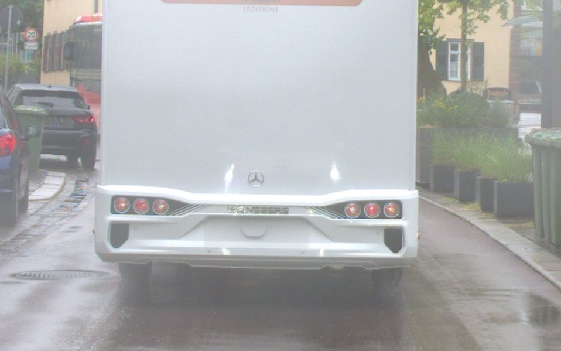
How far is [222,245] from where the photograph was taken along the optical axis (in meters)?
13.6

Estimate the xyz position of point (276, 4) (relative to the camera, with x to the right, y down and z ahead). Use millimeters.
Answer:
(-30, -1147, 13597)

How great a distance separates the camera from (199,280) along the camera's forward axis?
13.6 metres

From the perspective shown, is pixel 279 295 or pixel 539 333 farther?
pixel 279 295

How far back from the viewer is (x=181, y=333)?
13.4 m

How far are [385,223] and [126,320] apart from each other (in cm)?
185

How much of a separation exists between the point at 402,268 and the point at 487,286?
6.89 ft

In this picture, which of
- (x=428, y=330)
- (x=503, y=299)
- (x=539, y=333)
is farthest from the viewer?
(x=503, y=299)

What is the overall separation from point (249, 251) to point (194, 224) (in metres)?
0.41

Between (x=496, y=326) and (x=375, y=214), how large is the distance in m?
1.17

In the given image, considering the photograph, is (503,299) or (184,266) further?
(503,299)

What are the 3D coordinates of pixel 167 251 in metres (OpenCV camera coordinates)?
(-0.76, 0.51, 13.57)

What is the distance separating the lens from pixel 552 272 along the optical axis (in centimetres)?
1671

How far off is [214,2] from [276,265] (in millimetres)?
1815

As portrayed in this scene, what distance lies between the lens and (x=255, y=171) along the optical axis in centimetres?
1362

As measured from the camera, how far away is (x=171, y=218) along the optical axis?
13623 mm

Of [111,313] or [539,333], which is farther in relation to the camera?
[111,313]

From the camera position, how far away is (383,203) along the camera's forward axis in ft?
44.4

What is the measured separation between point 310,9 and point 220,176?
4.19 ft

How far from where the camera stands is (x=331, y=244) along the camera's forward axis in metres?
13.6

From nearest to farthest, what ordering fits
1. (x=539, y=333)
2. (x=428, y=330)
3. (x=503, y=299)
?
(x=539, y=333) → (x=428, y=330) → (x=503, y=299)

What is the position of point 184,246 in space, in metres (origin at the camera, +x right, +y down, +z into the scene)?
(-0.65, 0.48, 13.60)

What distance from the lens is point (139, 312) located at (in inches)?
532
